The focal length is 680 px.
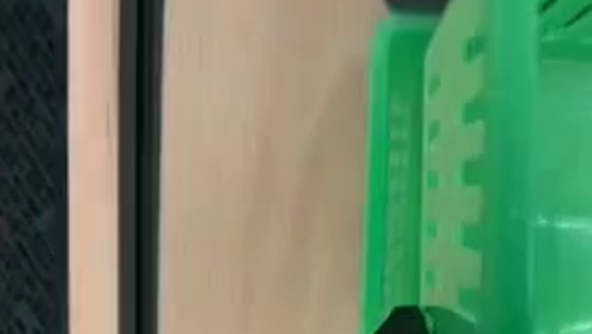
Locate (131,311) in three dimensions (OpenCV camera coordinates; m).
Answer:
(-0.058, 0.051, 0.243)

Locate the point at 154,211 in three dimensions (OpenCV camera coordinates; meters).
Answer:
(-0.047, 0.015, 0.234)

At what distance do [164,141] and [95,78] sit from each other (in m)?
0.049

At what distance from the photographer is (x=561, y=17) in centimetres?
14.5

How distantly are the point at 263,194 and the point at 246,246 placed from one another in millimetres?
18

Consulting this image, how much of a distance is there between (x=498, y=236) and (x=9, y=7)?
0.560 metres

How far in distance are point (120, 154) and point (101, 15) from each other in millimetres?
51

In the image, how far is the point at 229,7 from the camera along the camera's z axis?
22.6 cm

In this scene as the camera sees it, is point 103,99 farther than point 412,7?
Yes

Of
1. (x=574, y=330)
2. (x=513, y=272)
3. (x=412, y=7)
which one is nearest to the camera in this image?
(x=513, y=272)

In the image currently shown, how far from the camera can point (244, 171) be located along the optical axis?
226 millimetres

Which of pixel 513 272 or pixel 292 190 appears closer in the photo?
pixel 513 272

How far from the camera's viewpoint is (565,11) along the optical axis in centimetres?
14.2

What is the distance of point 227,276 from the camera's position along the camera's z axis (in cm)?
22.7

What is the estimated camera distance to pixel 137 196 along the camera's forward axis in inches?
9.55

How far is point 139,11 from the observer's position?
9.61 inches

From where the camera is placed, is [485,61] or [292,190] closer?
[485,61]

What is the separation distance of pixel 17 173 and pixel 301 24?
40.7 cm

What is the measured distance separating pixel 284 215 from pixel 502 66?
160mm

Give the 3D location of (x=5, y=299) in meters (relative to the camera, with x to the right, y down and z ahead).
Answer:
(-0.233, 0.107, 0.564)

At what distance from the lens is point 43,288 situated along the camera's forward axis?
0.561m

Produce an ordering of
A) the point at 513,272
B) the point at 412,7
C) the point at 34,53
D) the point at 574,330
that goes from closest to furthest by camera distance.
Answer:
the point at 513,272 → the point at 574,330 → the point at 412,7 → the point at 34,53

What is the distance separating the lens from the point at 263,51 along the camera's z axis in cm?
22.4
